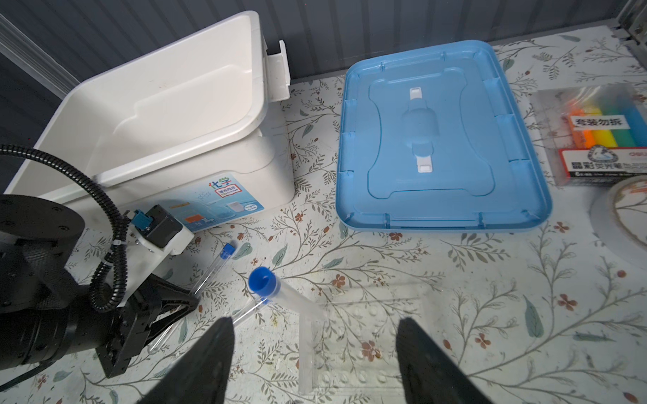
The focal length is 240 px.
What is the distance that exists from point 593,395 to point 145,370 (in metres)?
0.468

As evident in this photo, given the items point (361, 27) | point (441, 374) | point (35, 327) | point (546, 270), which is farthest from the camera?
point (361, 27)

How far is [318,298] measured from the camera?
0.296 m

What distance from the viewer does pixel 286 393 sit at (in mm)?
259

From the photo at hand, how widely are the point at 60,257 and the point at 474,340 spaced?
36.4cm

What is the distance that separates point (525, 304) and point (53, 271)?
41.2 cm

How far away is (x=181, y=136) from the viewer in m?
0.441

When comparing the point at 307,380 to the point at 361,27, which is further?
the point at 361,27

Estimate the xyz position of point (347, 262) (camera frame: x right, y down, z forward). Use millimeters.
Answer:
(30, 72, 308)

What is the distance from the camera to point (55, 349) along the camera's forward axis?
0.187 metres

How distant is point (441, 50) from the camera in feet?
1.401

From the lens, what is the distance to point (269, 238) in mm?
351

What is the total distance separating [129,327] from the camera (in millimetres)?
221

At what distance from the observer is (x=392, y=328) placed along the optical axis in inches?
10.37

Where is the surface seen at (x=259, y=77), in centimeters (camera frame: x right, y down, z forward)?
(-6.7, -12.1, 24.0)

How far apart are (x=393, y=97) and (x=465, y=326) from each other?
0.332m

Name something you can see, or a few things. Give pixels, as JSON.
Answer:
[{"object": "clear tube rack", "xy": [359, 341]}]

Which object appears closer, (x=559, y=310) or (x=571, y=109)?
(x=559, y=310)
